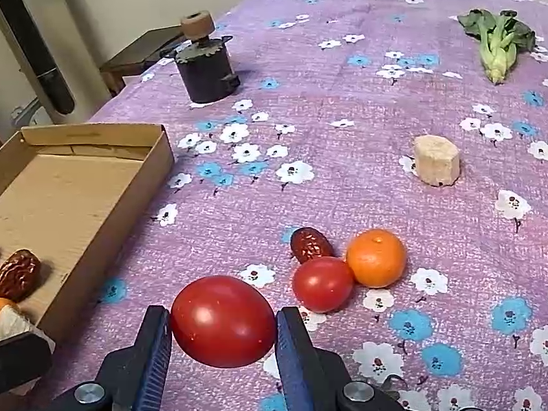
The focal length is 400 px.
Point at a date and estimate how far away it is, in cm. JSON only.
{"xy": [312, 245], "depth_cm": 22.3}
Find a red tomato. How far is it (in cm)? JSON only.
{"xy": [223, 321], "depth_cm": 11.1}
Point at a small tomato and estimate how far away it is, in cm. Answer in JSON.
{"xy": [323, 284], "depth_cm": 19.7}
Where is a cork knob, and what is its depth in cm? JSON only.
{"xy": [197, 26], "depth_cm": 37.8}
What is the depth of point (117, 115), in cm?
43.2
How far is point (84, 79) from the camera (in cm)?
187.8
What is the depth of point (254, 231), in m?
0.268
